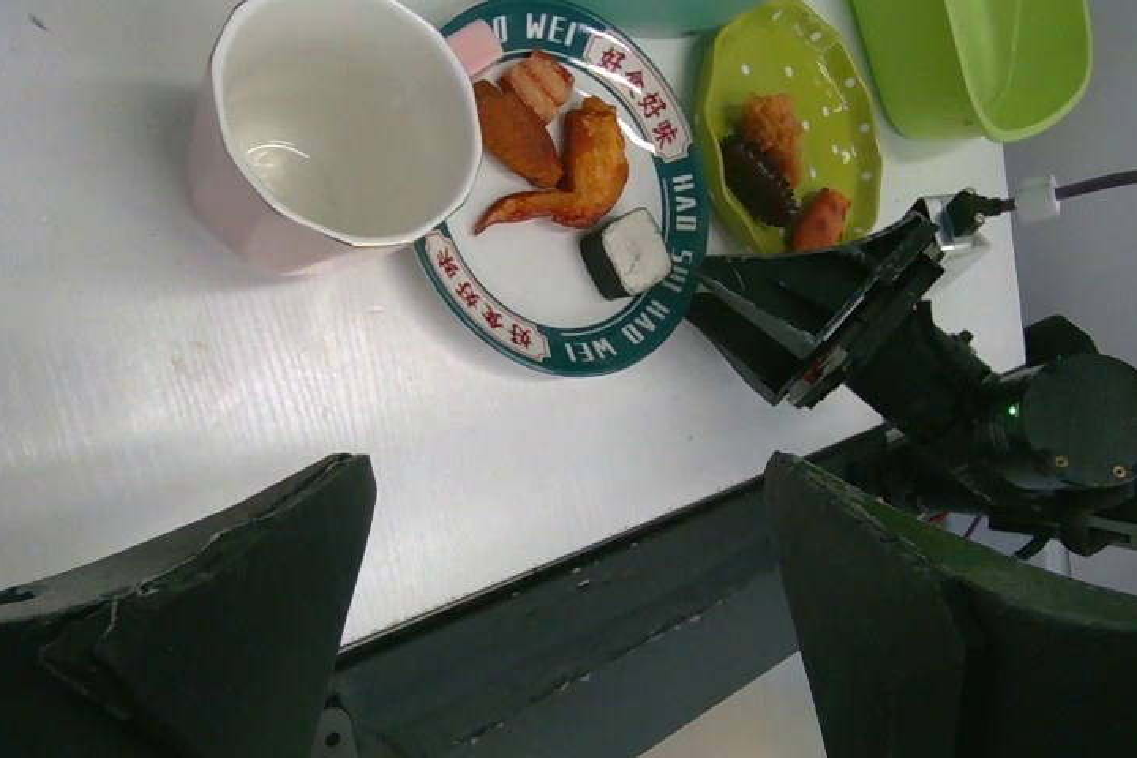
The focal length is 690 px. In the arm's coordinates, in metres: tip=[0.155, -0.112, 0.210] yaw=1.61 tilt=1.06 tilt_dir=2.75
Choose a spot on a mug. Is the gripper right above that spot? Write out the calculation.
Mug: pixel (333, 161)
Going straight down, the gripper lands at: (313, 441)
Gap right in the image ≈ -0.001 m
Gap up in the image ≈ 0.118 m
Image right, in the arm's axes = (cos(yaw), sin(yaw)) = (cos(1.61), sin(1.61)) = (-0.039, 0.999)
Image up, in the arm's axes = (-sin(yaw), cos(yaw)) = (-0.999, -0.039)
Move = gap right * image right + gap up * image up = -0.001 * (-0.039, 0.999) + 0.118 * (-0.999, -0.039) = (-0.118, -0.006) m
Goal = tip + move = (0.155, -0.112) + (-0.118, -0.006) = (0.037, -0.118) m
Distance to move = sqrt((-0.118)^2 + (-0.006)^2) = 0.118 m
Lined up (within 0.02 m)? 0.118 >= 0.02, so no
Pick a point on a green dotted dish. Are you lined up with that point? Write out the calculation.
Green dotted dish: pixel (774, 54)
Going straight down, the gripper lands at: (313, 441)
Gap right in the image ≈ 0.306 m
Gap up in the image ≈ 0.266 m
Image right, in the arm's axes = (cos(yaw), sin(yaw)) = (cos(1.61), sin(1.61)) = (-0.039, 0.999)
Image up, in the arm's axes = (-sin(yaw), cos(yaw)) = (-0.999, -0.039)
Move = gap right * image right + gap up * image up = 0.306 * (-0.039, 0.999) + 0.266 * (-0.999, -0.039) = (-0.278, 0.295) m
Goal = tip + move = (0.155, -0.112) + (-0.278, 0.295) = (-0.123, 0.183) m
Distance to move = sqrt((-0.278)^2 + 0.295^2) = 0.405 m
Lined up (within 0.02 m)? 0.405 >= 0.02, so no
